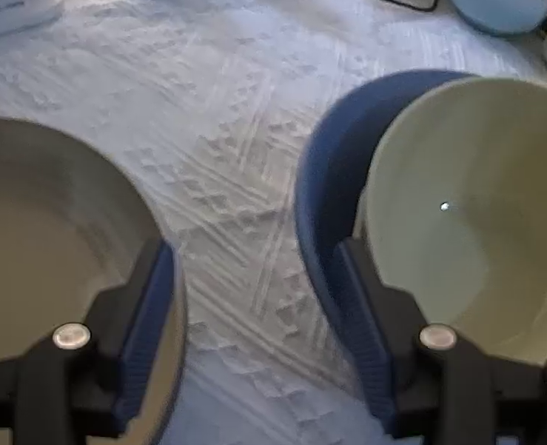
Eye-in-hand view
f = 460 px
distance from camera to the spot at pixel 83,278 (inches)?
7.3 inches
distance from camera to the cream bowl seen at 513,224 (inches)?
7.1 inches
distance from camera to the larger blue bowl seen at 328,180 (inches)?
6.3 inches
